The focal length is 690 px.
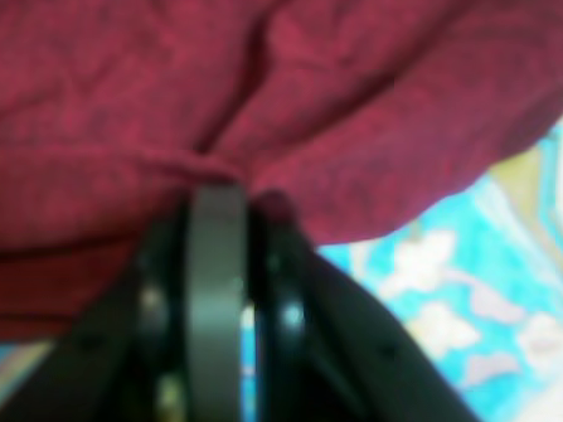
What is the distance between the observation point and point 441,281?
0.547 feet

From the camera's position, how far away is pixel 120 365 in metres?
0.079

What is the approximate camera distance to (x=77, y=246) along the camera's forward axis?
0.140 m

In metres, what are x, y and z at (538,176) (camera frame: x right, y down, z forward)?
(0.061, -0.008, 0.172)

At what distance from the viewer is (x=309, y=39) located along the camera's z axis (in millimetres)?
164

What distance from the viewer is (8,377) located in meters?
0.144

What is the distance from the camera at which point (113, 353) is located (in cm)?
8.0

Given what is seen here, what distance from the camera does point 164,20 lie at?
16.2cm

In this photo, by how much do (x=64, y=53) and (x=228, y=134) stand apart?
0.043 meters

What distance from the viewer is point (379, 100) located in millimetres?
157

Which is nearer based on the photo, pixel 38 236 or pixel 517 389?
pixel 38 236

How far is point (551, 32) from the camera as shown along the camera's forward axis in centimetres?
16.8

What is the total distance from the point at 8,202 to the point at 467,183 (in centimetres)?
10.4

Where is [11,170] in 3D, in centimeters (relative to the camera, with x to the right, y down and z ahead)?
(-5.7, -0.8, 14.2)

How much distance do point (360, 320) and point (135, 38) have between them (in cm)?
10.1

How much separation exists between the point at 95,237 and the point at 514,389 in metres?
0.105

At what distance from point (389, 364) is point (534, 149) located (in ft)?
0.361

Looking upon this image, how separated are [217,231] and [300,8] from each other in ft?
0.262

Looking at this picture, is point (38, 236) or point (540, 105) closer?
point (38, 236)

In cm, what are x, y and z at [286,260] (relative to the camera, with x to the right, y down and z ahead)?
(0.0, 0.7, 9.8)
